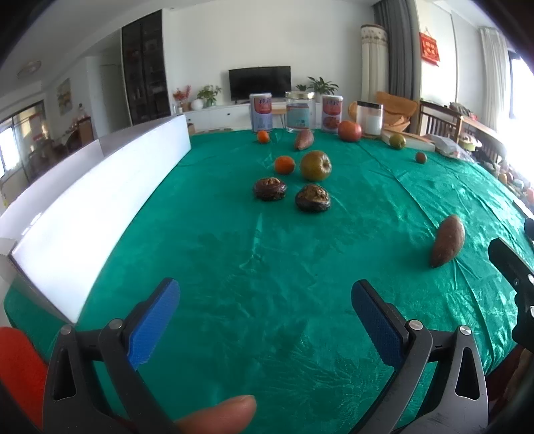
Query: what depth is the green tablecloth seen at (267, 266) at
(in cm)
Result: 18.5 centimeters
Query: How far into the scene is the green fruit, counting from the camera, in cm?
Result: 45.6 centimeters
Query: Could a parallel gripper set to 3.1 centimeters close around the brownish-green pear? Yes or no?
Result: no
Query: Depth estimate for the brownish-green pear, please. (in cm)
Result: 29.0 centimeters
